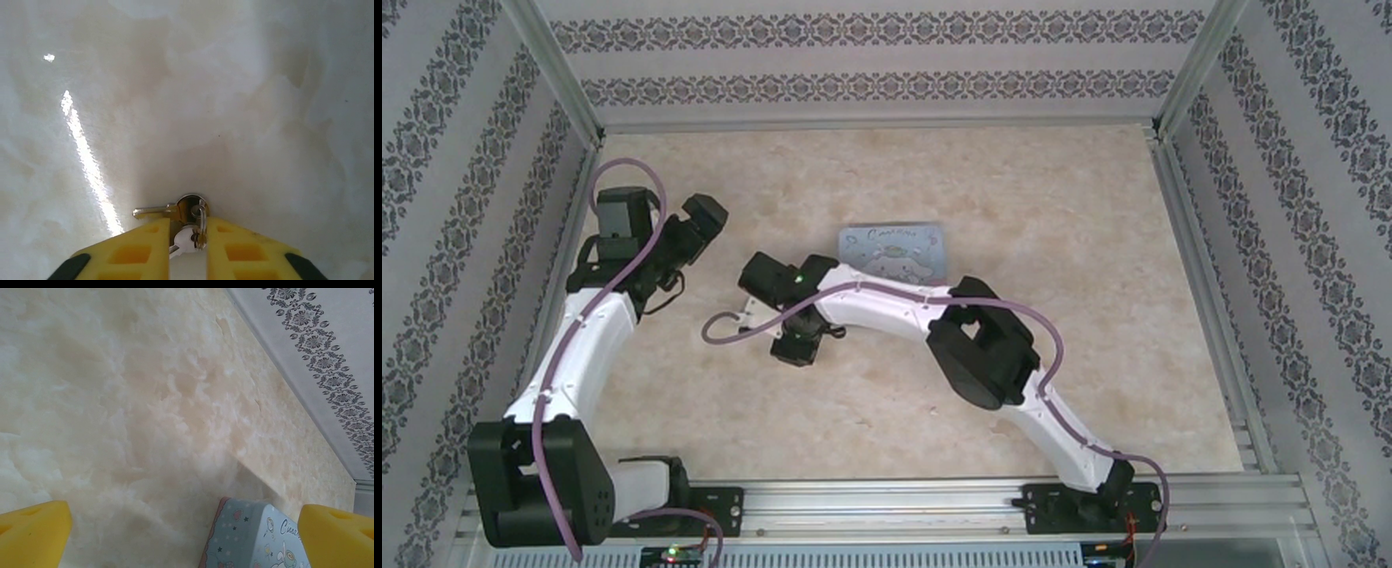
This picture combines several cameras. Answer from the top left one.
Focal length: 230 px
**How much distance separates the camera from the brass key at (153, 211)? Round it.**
approximately 4 in

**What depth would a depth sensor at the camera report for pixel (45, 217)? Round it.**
approximately 4 in

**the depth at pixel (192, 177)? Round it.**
approximately 3 in

